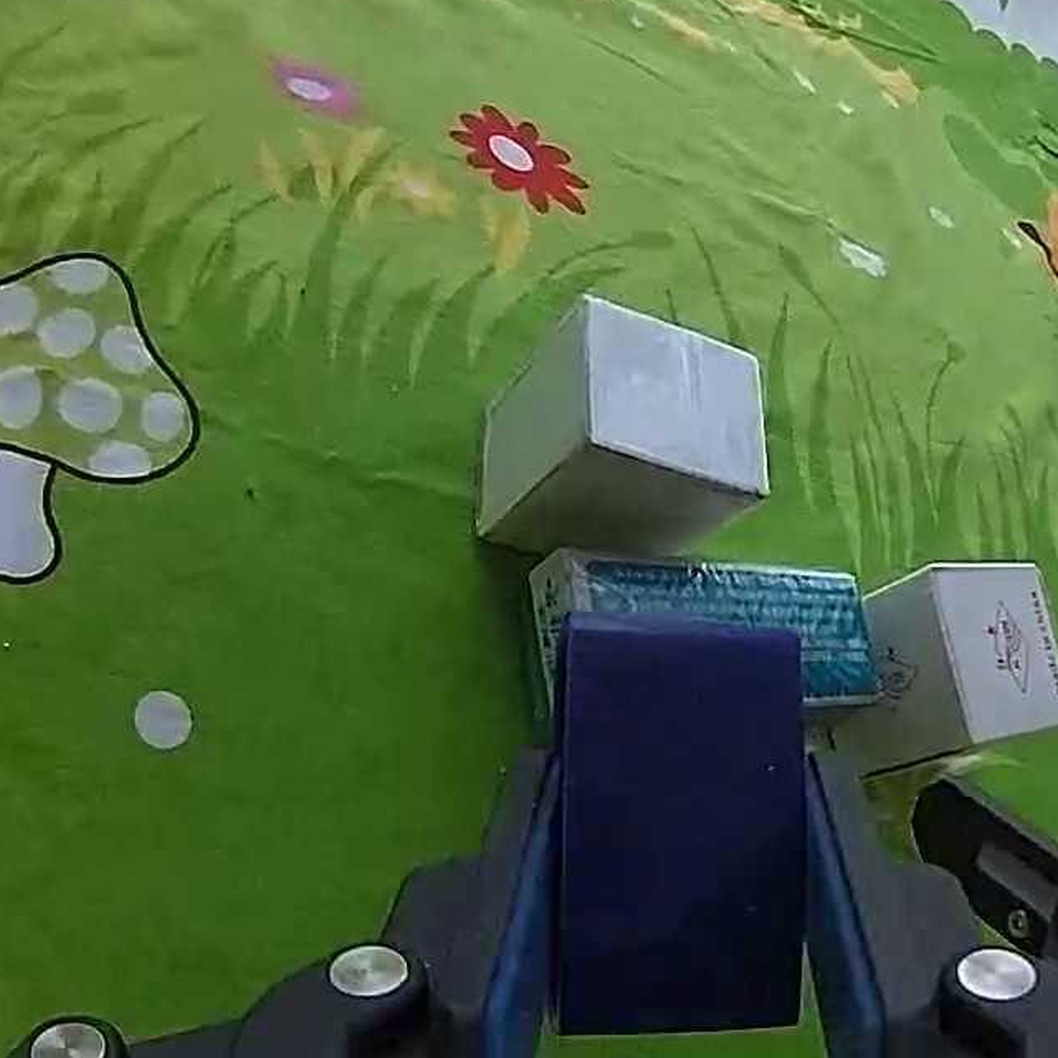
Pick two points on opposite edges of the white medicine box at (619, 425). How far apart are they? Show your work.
Physical span ≈ 5.6 cm
Opposite edges: (486, 420), (763, 432)
Apparent span = √((763 − 486)² + (432 − 420)²) = 277 px
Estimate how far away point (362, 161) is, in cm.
22.9
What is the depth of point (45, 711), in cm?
13.9
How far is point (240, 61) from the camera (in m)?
0.22
